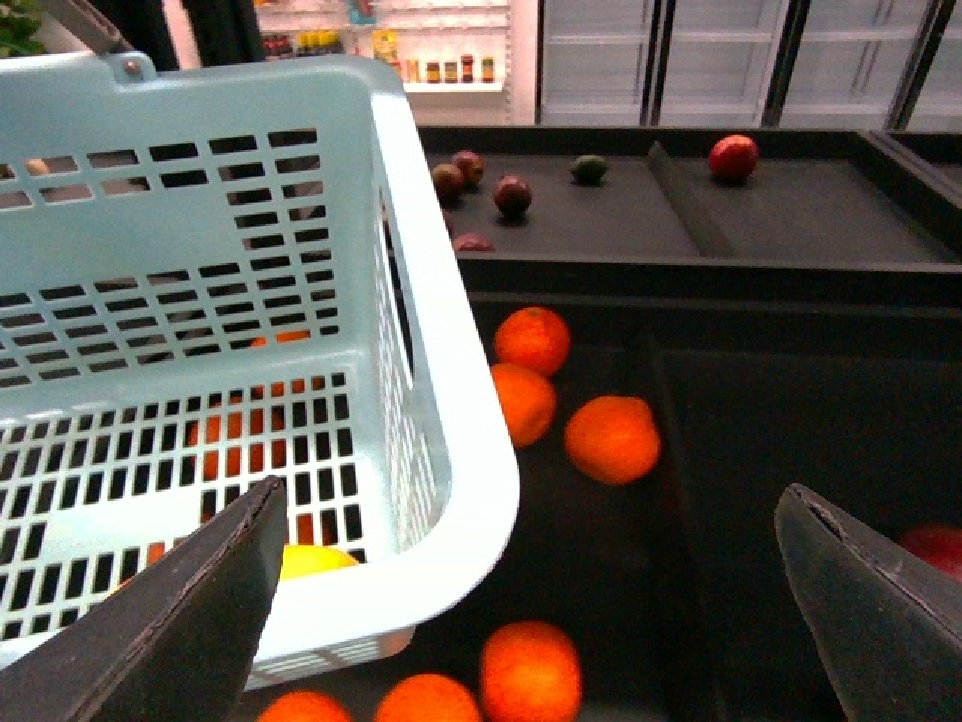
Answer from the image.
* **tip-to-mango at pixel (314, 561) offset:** 4 inches to the left, 6 inches down, 5 inches forward.
